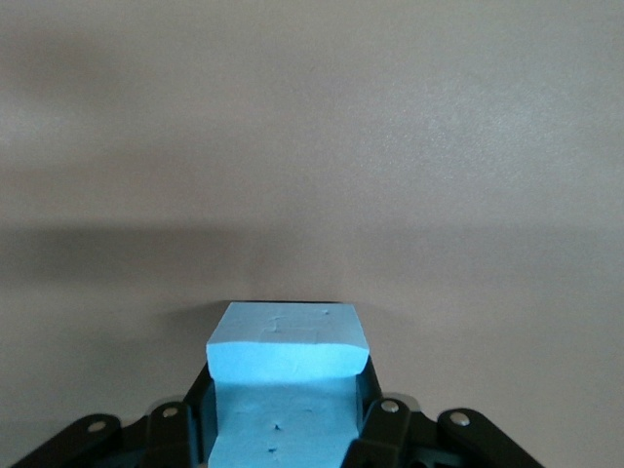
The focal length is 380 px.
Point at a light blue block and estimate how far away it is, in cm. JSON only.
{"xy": [285, 361], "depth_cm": 13.1}
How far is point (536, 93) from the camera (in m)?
0.193
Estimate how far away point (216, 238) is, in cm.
19.5
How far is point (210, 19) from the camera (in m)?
0.185
